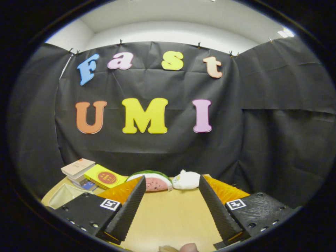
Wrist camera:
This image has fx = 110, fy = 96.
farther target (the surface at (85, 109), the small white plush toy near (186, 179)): the surface at (85, 109)
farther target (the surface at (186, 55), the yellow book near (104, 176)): the surface at (186, 55)
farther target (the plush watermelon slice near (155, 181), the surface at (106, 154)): the surface at (106, 154)
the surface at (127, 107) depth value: 83.4 centimetres
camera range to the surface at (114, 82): 80.3 centimetres
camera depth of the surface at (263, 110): 67.2 centimetres
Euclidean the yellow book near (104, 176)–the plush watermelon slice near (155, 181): 34.2 centimetres
